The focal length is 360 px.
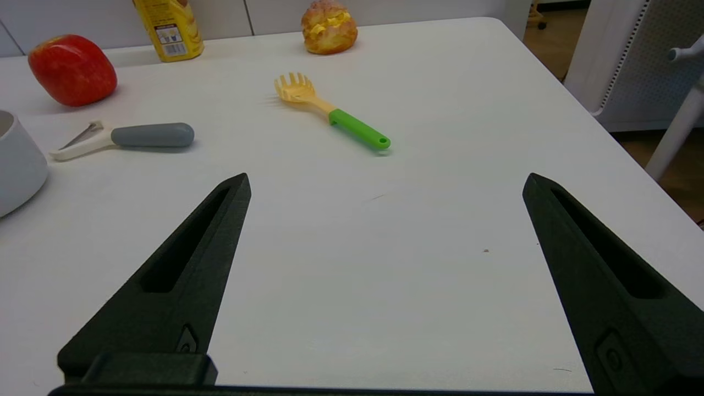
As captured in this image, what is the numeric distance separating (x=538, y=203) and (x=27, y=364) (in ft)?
0.857

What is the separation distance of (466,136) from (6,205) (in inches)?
15.07

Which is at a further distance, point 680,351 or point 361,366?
point 361,366

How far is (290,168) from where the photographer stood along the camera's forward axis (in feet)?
1.028

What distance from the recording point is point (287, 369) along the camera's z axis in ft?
0.589

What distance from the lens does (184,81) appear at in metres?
0.485

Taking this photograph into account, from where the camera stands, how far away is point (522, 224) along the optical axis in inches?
9.61

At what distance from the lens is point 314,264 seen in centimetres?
23.0

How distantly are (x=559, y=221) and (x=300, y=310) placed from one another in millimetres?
148

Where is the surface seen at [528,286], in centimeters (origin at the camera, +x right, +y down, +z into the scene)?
(10.1, 4.8, 20.7)

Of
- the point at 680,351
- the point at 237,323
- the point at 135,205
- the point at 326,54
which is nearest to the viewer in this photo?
the point at 680,351

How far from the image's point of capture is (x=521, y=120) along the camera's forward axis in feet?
1.131

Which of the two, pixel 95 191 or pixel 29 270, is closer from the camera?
pixel 29 270

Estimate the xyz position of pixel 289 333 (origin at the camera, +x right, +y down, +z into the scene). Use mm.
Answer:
(-35, 71, 195)

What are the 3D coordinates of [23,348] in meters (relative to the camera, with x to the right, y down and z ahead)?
(-0.184, 0.081, 0.198)

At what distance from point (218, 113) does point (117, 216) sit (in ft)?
0.563

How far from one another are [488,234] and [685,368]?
18.0cm

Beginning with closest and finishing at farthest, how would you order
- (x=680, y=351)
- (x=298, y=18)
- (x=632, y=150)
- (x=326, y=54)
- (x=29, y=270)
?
(x=680, y=351), (x=29, y=270), (x=326, y=54), (x=298, y=18), (x=632, y=150)

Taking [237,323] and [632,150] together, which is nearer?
[237,323]

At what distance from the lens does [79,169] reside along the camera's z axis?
0.336 meters

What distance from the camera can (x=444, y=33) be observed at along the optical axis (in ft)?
1.764

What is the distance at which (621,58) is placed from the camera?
1261mm

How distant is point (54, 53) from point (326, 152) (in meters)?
0.349
